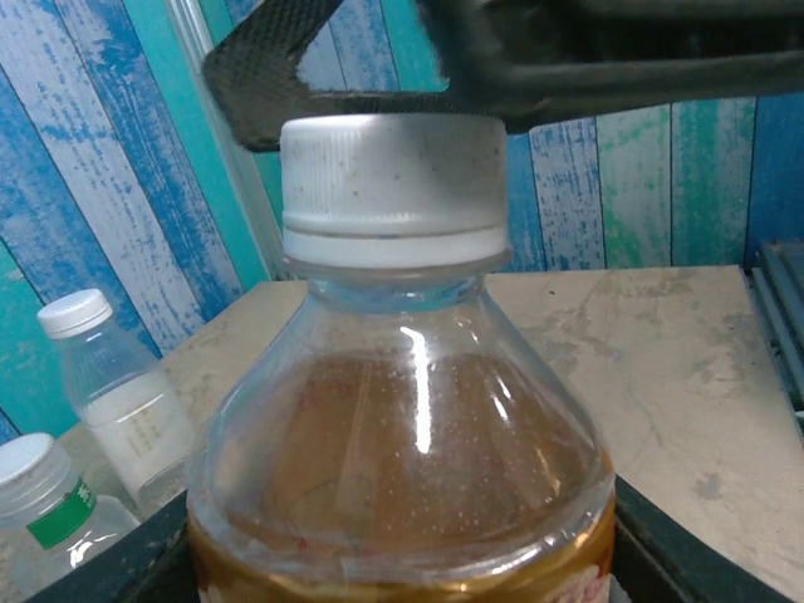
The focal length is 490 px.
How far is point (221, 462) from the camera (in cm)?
6.4
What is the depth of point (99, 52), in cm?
63.4
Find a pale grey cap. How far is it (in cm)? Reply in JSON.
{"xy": [392, 189], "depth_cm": 5.2}
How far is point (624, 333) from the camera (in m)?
0.489
